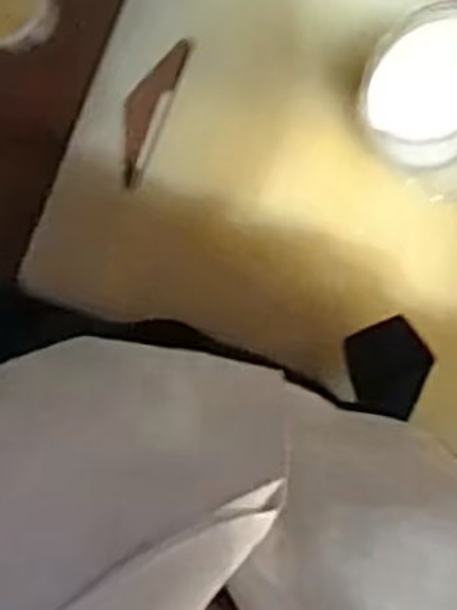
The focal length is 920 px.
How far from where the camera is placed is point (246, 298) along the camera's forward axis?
0.55m

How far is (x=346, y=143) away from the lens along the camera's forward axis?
0.54 meters

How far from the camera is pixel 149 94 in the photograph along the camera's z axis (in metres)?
0.54

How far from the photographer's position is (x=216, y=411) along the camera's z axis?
35.1 cm

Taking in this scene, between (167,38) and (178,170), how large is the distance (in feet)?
0.26

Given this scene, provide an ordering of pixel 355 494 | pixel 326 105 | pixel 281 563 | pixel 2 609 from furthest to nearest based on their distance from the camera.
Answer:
pixel 326 105, pixel 355 494, pixel 281 563, pixel 2 609

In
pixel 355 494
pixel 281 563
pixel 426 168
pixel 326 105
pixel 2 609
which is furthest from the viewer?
pixel 326 105

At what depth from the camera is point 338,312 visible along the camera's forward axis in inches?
21.65

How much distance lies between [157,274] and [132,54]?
13.1cm

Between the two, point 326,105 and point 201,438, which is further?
point 326,105

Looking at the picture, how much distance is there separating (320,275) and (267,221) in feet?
0.15

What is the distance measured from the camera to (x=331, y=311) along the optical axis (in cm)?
55.0

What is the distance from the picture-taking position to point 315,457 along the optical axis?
34.0 cm

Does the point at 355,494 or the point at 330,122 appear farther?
the point at 330,122

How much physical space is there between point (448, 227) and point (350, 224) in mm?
58

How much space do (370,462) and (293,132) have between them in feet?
0.82

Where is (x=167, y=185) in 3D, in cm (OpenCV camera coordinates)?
(-3.6, -7.1, 54.4)

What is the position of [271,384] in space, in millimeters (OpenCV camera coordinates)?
(19, 33, 401)

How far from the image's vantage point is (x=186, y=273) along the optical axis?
0.55 metres

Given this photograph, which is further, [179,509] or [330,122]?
[330,122]

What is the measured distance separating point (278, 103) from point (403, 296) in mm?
136

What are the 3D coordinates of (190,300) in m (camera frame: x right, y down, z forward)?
(-0.022, -0.003, 0.552)

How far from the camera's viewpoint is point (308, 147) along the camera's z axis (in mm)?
542
